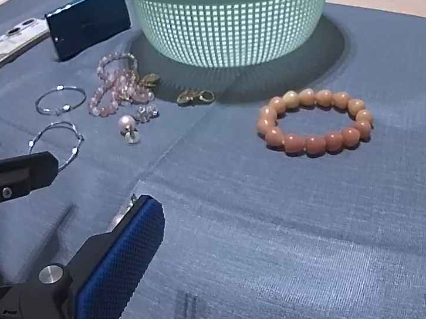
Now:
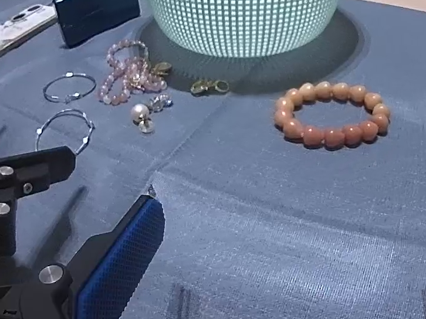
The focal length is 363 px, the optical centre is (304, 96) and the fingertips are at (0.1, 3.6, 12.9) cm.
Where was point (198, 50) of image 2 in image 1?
[185, 61]
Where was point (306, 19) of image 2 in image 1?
[288, 27]
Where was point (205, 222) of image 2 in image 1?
[186, 230]
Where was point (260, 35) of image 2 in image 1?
[245, 44]
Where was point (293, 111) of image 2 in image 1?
[276, 119]
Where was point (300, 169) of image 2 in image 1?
[281, 176]
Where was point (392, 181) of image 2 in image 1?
[373, 187]
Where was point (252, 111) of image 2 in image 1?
[236, 119]
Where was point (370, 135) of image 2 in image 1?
[352, 141]
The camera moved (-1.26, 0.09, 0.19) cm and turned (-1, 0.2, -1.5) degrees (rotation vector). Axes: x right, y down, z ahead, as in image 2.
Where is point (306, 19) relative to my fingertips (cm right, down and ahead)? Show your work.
Same point in image 1: (288, 27)
Lens distortion: small
Without the rotation = (288, 27) rotated by (1, -0.2, 1.5) degrees = (289, 20)
Disparity in x = 289 - 306 = -17 px
Pixels from centre = 289 - 304 = -15 px
Depth = (focal length · move right - pixels from centre · move ahead) / disparity = (363 · (-1.26) - (-15) · 0.19) / (-17) = (-457.38 - (-2.85)) / (-17) = -454.53 / (-17) = 26.7 cm
Right of the camera = (x - centre x) · depth / focal length = (306 - 304) · 26.7 / 363 = 0.1 cm
Down from the camera = (y - centre y) · depth / focal length = (19 - 96) · 26.7 / 363 = -5.7 cm
From the fingertips = (right, down, depth) - fingertips = (0.1, -5.7, 26.7) - (0.1, 3.6, 12.9) = (0.0, -9.3, 13.8) cm
If I closed now, would that point be between the fingertips? no
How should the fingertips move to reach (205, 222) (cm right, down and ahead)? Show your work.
Same point in image 1: (186, 230)
Lens distortion: too large to triangulate
Depth ≈ 16.2 cm
Right of the camera ≈ -4.7 cm
Down from the camera ≈ 6.0 cm
From the fingertips = (right, down, depth) - fingertips = (-4.7, 6.0, 16.2) - (0.1, 3.6, 12.9) = (-4.8, 2.4, 3.3) cm
If I closed now, would that point be between the fingertips? no
